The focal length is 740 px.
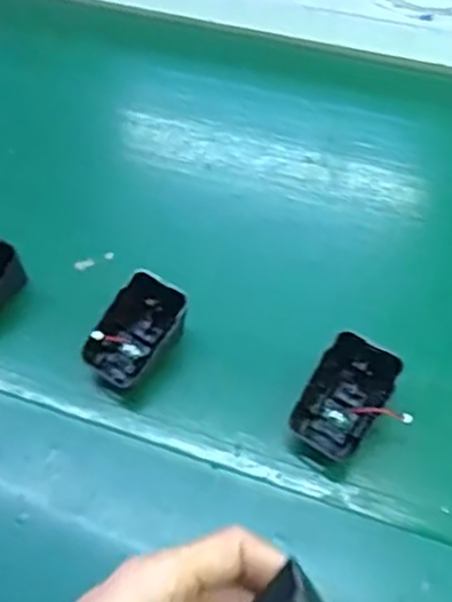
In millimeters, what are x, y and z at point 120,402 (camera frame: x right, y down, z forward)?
(-66, 63, 469)

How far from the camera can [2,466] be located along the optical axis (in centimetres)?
43.2

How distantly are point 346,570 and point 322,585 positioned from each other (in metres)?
0.017

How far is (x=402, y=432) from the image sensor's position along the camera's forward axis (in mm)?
459

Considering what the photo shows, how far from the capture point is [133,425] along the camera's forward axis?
45.6 cm

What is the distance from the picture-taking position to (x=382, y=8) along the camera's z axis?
0.686 m

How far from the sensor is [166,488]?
42.7 cm

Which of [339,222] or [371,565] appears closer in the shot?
[371,565]

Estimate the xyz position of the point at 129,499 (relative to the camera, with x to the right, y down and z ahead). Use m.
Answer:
(-0.054, 0.111, 0.426)

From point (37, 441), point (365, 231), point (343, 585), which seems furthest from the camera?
point (365, 231)

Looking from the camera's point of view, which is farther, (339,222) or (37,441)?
(339,222)

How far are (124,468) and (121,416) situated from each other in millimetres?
37

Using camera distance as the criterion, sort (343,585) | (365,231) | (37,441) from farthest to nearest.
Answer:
(365,231) > (37,441) > (343,585)

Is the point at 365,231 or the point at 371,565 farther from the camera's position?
the point at 365,231

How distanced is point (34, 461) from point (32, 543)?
0.147 ft

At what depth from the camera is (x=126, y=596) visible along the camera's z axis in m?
0.274

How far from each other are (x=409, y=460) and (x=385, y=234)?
0.588 feet

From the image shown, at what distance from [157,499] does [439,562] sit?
0.511ft

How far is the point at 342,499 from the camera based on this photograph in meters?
0.431

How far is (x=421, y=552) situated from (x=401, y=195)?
0.863ft

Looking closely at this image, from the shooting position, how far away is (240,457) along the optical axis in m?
0.444

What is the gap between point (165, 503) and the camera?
1.386 ft

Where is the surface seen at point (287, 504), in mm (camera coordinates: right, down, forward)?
(34, 111, 423)
